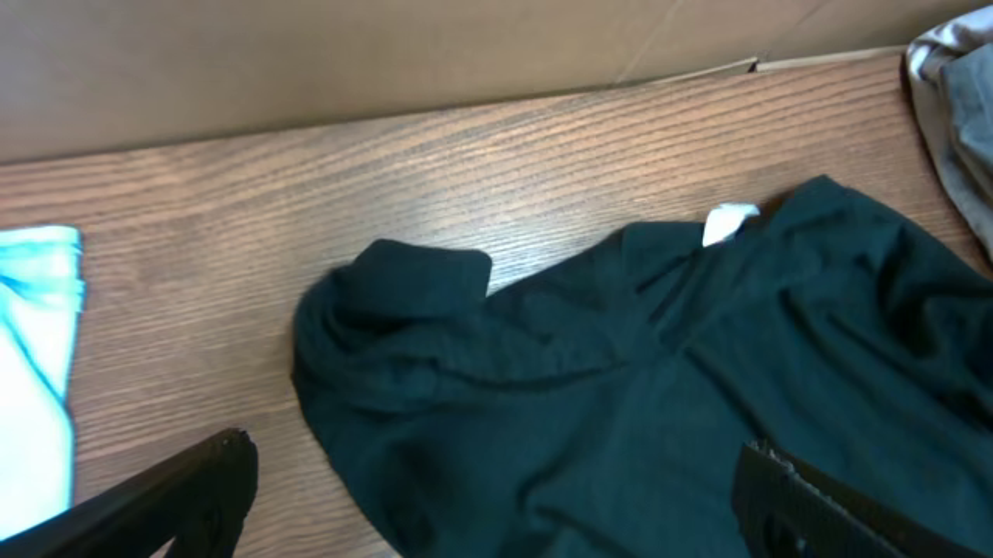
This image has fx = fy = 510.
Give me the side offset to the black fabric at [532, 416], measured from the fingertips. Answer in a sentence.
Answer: That's 2.1 cm right.
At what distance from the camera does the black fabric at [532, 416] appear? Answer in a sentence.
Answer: The depth is 30.2 cm.
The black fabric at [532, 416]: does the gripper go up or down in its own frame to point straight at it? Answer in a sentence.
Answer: You'd move down.
